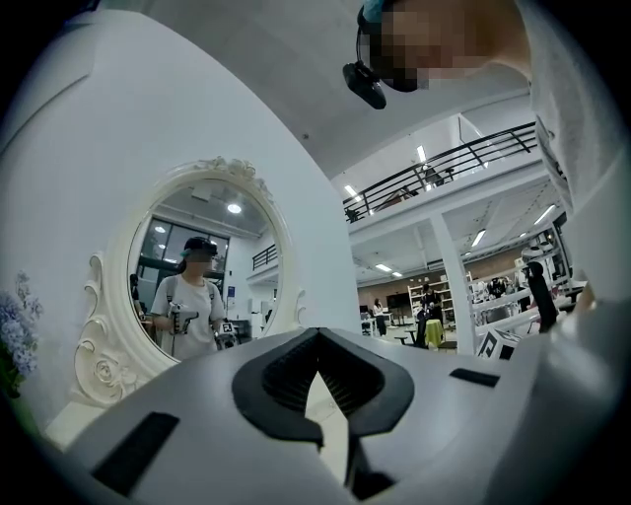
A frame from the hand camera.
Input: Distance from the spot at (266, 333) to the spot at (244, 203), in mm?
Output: 485 mm
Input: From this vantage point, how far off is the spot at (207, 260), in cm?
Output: 41.9 cm
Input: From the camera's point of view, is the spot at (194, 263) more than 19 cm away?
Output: yes
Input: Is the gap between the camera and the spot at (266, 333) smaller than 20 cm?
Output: no
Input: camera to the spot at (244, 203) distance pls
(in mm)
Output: 526 mm
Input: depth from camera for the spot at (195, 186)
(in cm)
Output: 37.0 cm
